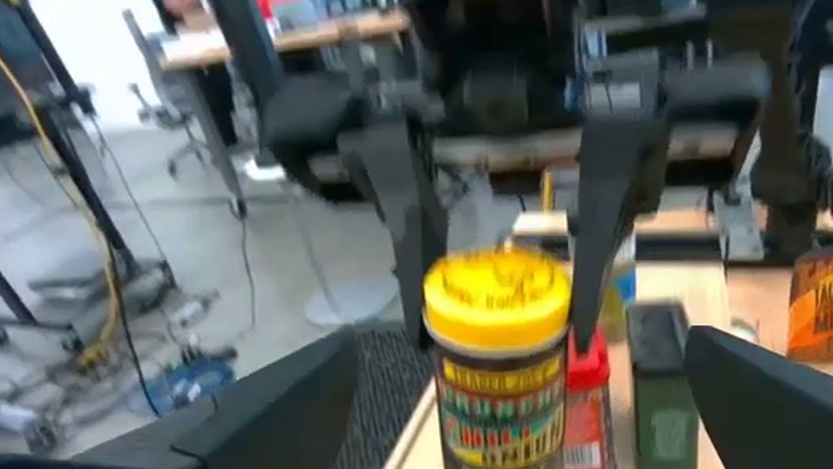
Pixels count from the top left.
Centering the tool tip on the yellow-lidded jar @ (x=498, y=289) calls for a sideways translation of 0.5 centimeters left.
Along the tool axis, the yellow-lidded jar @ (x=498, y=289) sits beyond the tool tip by 5.9 centimeters.
